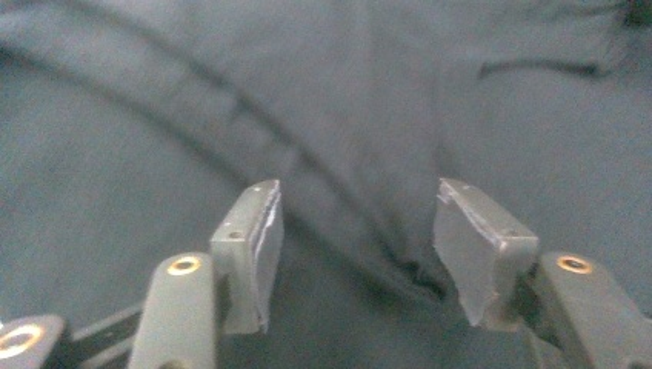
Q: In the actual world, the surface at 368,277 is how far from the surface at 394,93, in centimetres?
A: 9.0 centimetres
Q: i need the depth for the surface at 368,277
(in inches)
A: 3.9 inches
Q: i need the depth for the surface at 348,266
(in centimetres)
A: 9.9 centimetres
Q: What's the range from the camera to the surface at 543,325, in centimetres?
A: 6.2 centimetres
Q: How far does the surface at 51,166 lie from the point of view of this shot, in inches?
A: 4.7 inches
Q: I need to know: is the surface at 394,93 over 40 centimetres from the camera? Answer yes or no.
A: No
